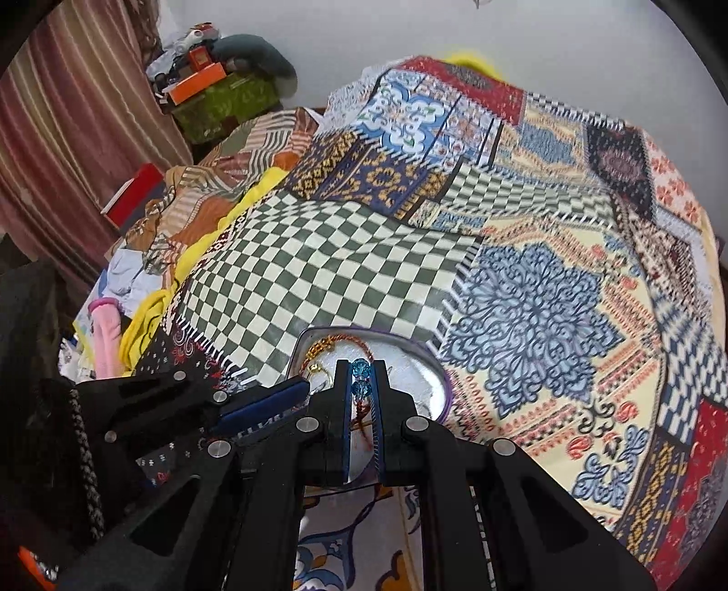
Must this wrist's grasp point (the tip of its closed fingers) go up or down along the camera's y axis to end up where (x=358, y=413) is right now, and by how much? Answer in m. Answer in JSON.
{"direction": "down", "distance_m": 0.025}

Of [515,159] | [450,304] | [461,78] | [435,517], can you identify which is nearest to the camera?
[435,517]

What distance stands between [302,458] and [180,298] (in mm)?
295

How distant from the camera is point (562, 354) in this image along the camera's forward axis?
142mm

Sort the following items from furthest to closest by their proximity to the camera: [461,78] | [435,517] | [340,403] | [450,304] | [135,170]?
1. [135,170]
2. [461,78]
3. [450,304]
4. [340,403]
5. [435,517]

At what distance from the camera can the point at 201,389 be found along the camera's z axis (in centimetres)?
12.2

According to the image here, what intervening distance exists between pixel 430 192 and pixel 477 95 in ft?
0.953

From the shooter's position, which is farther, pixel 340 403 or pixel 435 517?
pixel 340 403

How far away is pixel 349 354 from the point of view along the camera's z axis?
0.566 ft

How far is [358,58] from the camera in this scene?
3.095 feet

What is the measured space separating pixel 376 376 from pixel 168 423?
9.7 cm

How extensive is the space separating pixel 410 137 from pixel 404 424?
0.369 meters

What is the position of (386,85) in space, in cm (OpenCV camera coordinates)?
(5.0, -33.9, 34.6)

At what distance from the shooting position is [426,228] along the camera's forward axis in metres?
0.252

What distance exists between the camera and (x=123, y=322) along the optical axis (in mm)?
459

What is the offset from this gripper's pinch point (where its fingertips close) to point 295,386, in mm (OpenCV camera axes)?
(-32, 8, 10)

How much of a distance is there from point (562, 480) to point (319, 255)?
236 millimetres

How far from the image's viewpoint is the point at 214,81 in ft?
2.868

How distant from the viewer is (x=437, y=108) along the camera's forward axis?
33.4cm

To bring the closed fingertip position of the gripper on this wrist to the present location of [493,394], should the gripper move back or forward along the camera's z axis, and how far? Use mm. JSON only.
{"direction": "forward", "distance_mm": 22}

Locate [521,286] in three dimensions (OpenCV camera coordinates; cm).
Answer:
(11.6, -1.0, 17.2)

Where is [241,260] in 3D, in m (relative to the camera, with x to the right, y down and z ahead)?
(-0.105, -0.037, 0.246)

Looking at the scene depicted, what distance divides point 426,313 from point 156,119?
5.740 feet

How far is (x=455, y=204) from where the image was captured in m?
0.276

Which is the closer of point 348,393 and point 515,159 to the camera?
point 348,393

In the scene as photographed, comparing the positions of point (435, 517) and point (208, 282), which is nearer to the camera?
point (435, 517)

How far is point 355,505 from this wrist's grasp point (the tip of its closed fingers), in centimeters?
8.4
